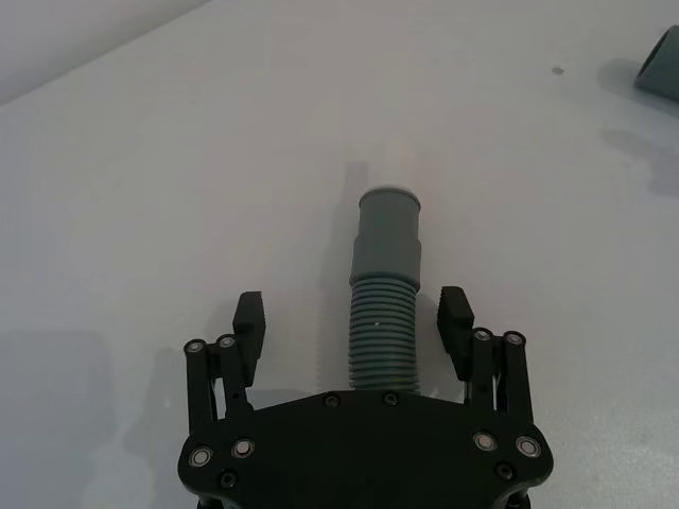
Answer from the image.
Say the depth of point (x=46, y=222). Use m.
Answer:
0.187 metres
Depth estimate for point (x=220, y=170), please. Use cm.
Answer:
20.2 centimetres
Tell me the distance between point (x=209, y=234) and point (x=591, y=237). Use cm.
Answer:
17.4 centimetres
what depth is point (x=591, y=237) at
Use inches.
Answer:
7.5 inches
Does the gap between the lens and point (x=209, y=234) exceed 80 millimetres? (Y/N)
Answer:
Y
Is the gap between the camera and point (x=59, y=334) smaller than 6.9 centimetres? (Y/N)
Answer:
N
